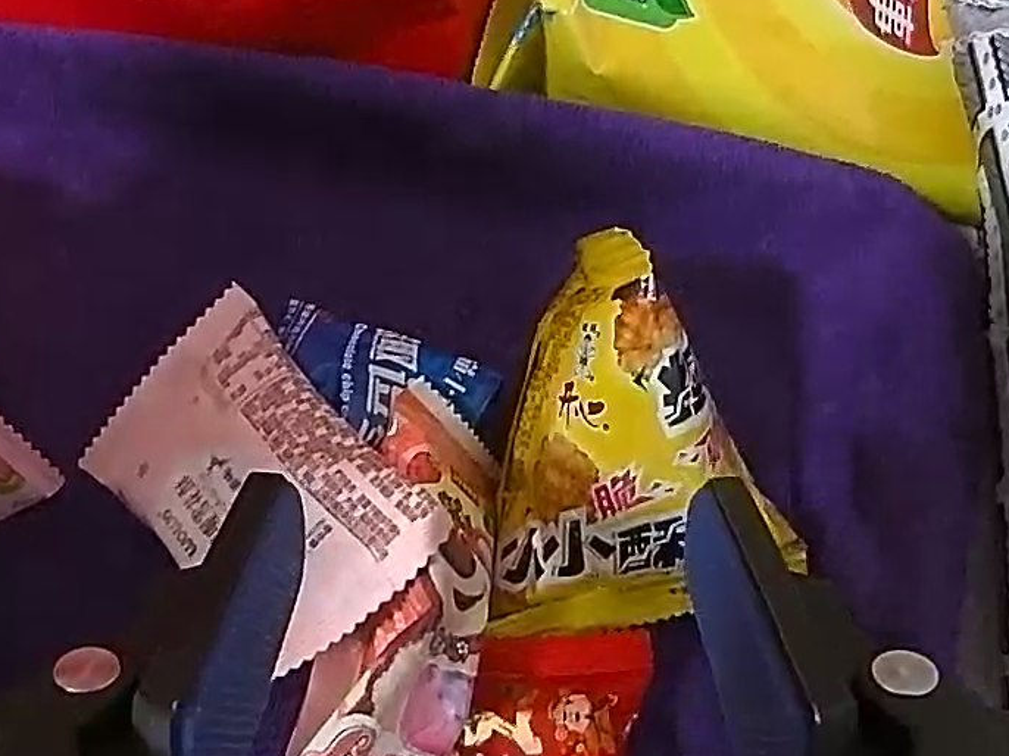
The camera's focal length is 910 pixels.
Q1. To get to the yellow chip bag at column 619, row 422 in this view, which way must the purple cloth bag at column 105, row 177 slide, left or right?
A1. right

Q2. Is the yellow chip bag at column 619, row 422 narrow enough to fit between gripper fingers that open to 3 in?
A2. yes

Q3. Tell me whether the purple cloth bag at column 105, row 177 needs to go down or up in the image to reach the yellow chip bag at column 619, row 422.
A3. down

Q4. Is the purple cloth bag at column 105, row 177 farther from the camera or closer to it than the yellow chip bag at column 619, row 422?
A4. farther

